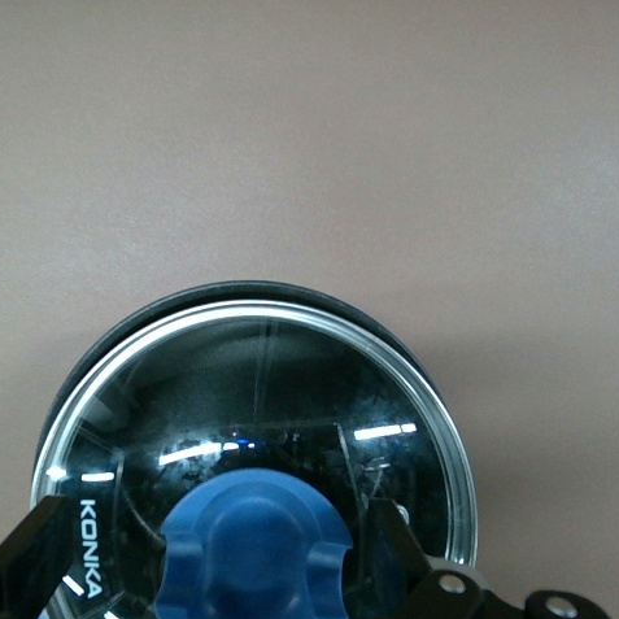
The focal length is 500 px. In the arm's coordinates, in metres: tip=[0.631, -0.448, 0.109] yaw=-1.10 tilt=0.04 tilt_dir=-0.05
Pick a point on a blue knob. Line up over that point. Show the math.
Blue knob: at (257, 552)
Spot straight below the gripper: (221, 507)
Offset right in the image ≈ 0.011 m
Offset up in the image ≈ -0.005 m
Image right, in the arm's axes = (cos(yaw), sin(yaw)) = (cos(-1.10), sin(-1.10)) = (0.454, -0.891)
Image up, in the arm's axes = (-sin(yaw), cos(yaw)) = (0.891, 0.454)
Move = offset right * image right + offset up * image up = 0.011 * (0.454, -0.891) + (-0.005) * (0.891, 0.454) = (0.001, -0.012) m
New position = tip + move = (0.631, -0.448) + (0.001, -0.012) = (0.632, -0.460) m
Distance to move = sqrt(0.001^2 + (-0.012)^2) = 0.012 m
Lined up before moving (within 0.02 m)? 0.012 < 0.02, so yes
